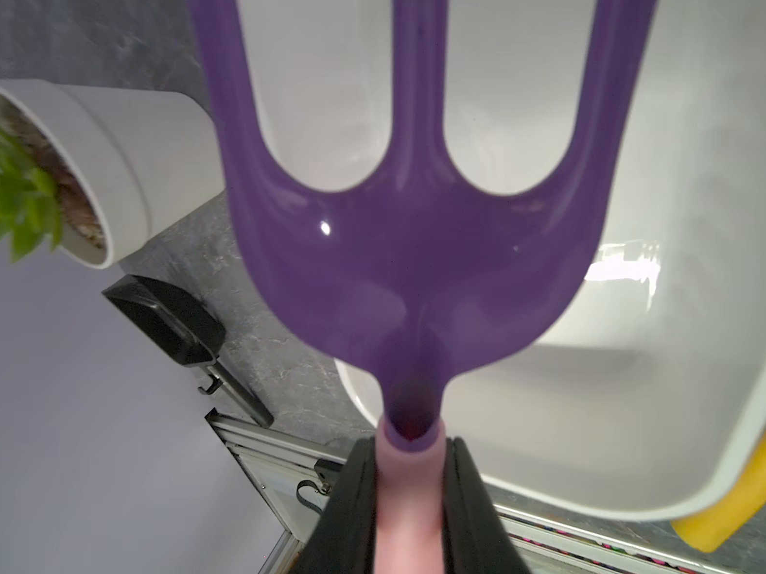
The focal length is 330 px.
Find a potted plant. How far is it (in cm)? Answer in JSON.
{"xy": [79, 166], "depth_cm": 14.2}
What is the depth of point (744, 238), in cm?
11.0
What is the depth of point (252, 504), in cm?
55.9
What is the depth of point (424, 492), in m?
0.074
